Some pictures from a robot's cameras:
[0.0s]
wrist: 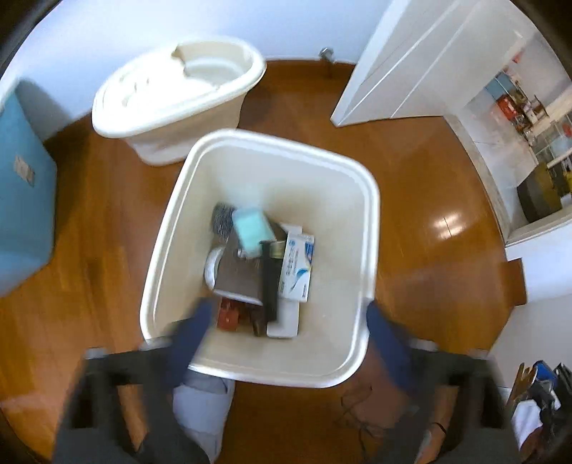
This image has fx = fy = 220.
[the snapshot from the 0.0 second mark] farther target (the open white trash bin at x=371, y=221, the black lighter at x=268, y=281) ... The black lighter
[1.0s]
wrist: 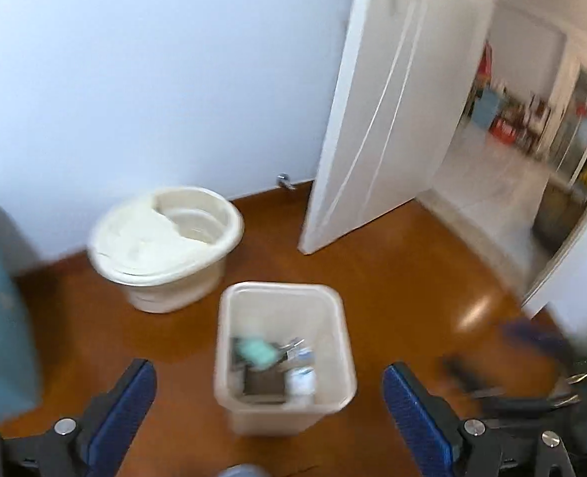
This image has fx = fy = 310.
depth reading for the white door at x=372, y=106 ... 764 mm
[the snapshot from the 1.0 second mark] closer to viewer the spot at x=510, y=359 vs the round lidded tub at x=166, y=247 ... The round lidded tub at x=166, y=247
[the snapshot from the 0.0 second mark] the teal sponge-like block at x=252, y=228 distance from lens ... 349 mm
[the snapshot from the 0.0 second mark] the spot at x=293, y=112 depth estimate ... 574 mm
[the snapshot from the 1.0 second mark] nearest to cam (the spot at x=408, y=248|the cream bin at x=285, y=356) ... The cream bin at x=285, y=356
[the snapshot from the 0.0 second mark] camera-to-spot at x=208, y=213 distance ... 314 mm
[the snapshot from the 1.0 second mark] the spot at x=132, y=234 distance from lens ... 688 mm
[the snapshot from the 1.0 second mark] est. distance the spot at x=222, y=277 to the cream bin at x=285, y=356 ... 347 mm
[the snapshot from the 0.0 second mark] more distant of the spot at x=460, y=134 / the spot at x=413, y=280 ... The spot at x=460, y=134
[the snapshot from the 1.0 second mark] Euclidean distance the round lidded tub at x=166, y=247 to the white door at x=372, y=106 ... 641 mm
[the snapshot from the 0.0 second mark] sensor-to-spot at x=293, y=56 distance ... 542 mm
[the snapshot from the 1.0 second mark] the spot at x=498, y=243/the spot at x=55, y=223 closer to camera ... The spot at x=55, y=223
